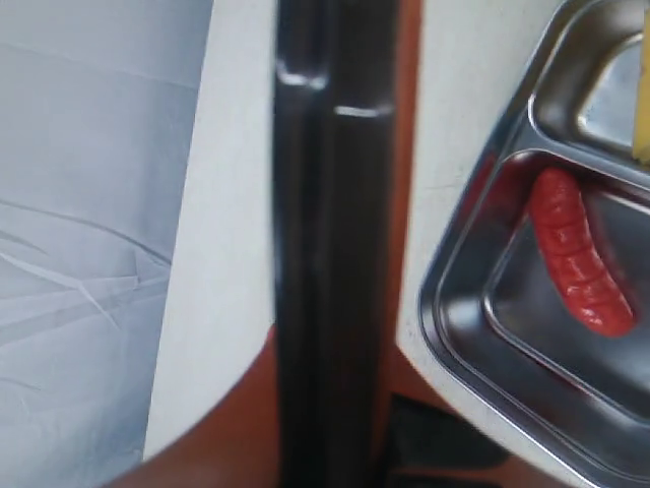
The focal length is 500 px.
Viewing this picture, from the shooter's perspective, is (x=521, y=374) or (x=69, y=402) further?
(x=69, y=402)

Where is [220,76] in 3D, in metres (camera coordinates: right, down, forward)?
(-0.108, -0.152, 0.529)

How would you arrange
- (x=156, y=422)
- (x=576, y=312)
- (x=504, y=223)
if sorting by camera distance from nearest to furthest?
1. (x=576, y=312)
2. (x=504, y=223)
3. (x=156, y=422)

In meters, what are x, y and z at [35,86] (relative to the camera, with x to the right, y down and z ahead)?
(-0.279, -0.130, 0.489)

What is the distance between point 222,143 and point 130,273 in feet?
0.684

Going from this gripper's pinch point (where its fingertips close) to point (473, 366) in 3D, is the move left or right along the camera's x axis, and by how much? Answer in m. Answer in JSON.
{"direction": "right", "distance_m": 0.077}

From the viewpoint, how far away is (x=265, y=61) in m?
0.481

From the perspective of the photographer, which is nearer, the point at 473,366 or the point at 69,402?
the point at 473,366

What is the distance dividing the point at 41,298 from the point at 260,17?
1.222 ft

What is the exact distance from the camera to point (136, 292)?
61.5cm

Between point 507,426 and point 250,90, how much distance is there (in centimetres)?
36.5

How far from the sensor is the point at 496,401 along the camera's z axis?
24.7 cm

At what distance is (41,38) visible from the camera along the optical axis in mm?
481

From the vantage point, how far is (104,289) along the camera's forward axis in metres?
0.586

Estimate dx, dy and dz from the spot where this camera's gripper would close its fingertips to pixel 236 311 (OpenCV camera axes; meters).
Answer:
(-0.089, 0.058, 0.378)

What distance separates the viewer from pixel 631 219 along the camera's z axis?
0.864ft

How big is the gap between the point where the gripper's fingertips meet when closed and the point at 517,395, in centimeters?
17.5

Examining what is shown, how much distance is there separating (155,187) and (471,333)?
0.436 meters

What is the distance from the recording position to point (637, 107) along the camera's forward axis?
23.7 cm

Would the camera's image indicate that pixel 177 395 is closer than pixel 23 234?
No

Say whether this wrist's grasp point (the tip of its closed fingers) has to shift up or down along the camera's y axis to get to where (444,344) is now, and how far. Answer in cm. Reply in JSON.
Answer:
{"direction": "down", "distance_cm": 3.4}

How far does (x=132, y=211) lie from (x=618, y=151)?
499 mm

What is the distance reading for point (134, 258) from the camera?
60.3 centimetres

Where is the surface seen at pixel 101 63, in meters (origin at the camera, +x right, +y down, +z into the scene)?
(-0.232, -0.164, 0.525)

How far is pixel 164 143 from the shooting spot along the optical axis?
0.596m

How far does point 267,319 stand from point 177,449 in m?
0.404

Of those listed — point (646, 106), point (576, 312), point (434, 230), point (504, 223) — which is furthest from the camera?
point (434, 230)
